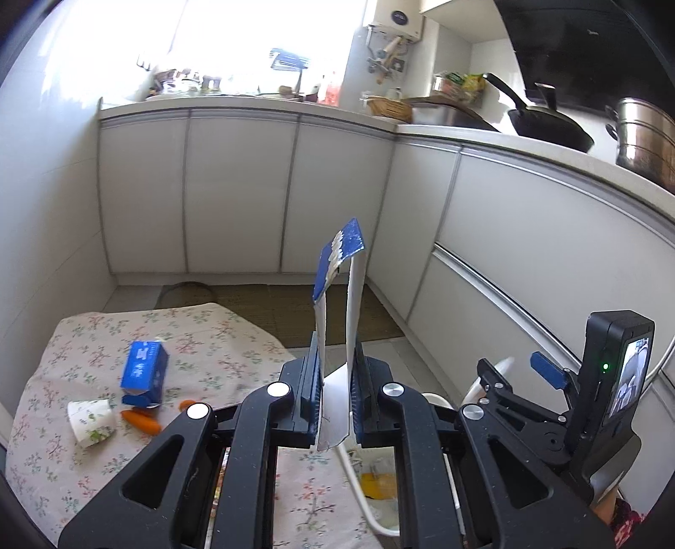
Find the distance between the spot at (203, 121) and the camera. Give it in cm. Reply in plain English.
Measured from the camera, the spot at (203, 121) is 69.5 cm away.
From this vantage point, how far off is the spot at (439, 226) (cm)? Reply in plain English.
In this image, the depth of the spot at (439, 226) is roughly 74.8 cm.
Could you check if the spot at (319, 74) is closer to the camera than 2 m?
yes
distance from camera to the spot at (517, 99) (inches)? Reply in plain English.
The camera is separated from the spot at (517, 99) by 18.4 in.
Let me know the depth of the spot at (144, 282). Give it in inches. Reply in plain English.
The distance from the camera to the spot at (144, 282) is 36.1 in.
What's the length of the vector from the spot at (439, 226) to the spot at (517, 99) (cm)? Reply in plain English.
A straight line from the spot at (439, 226) to the spot at (517, 99) would be 48.5 cm long.
